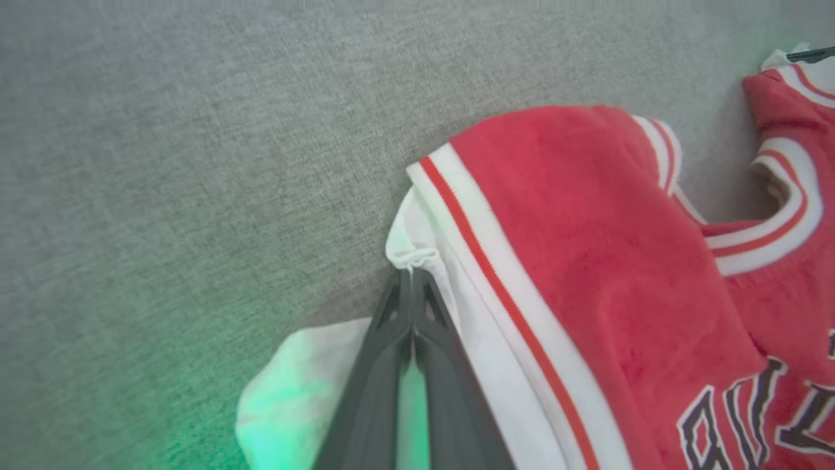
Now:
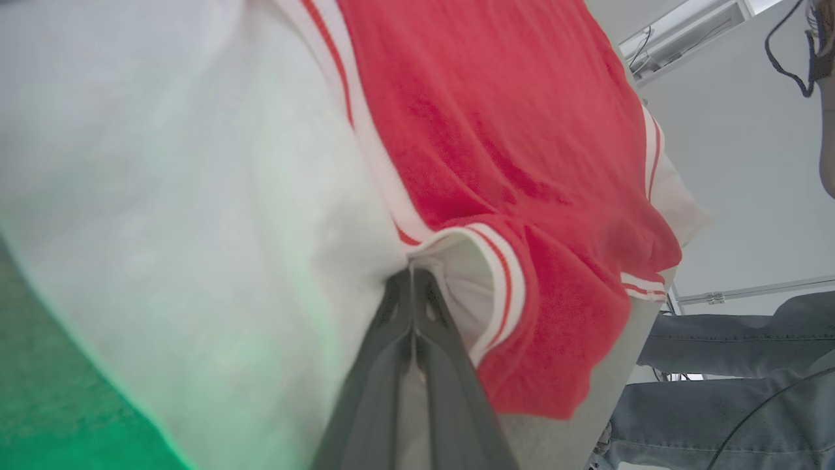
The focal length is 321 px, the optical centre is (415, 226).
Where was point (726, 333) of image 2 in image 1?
out of view
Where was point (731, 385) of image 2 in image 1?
out of view
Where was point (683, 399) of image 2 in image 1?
out of view
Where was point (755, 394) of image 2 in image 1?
out of view
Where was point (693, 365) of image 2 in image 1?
out of view
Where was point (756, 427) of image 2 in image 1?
out of view
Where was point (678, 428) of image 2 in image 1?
out of view
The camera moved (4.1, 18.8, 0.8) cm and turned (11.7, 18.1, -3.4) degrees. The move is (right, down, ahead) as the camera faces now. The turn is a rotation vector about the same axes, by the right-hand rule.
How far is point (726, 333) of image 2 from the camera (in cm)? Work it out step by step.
In image 1: out of view, so can't triangulate
Depth by eye ≈ 73.5 cm
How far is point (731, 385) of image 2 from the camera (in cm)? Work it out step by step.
In image 1: out of view, so can't triangulate
Depth by eye ≈ 51.4 cm
